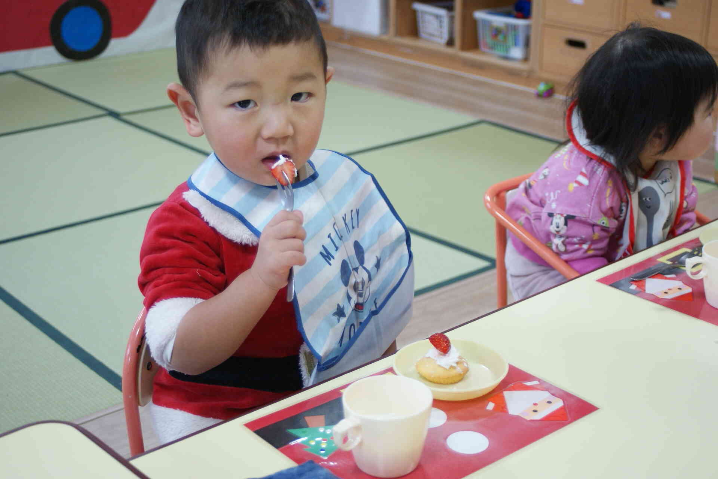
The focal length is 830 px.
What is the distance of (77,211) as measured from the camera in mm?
2557

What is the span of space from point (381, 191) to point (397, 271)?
4.4 inches

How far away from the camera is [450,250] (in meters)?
2.26

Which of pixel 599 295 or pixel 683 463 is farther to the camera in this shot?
pixel 599 295

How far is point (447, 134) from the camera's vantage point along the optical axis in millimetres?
3258

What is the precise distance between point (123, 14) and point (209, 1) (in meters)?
4.04

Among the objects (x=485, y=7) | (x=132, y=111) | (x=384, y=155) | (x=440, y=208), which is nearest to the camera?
(x=440, y=208)

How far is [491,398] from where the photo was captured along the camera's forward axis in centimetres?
75

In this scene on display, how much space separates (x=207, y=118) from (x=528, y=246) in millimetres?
618

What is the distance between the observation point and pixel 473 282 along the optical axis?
2090mm

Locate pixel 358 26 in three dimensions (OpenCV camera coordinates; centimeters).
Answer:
(0, -121, 471)

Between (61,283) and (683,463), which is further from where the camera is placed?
(61,283)

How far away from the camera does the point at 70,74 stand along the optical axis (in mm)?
4238

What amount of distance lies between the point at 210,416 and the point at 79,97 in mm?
3150

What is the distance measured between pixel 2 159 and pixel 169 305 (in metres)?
2.41

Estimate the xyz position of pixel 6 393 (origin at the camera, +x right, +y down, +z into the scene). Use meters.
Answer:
(-0.69, 0.30, 1.64)

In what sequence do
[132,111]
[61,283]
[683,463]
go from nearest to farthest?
[683,463] < [61,283] < [132,111]

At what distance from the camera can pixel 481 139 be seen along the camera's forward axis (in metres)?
3.19

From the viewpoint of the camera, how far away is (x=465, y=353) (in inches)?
31.7

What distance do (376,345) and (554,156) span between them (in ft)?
1.66

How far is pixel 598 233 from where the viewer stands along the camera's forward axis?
4.23ft

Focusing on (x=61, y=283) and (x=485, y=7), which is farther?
(x=485, y=7)

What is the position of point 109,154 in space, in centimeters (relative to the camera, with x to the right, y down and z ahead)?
(-92, -31, 305)
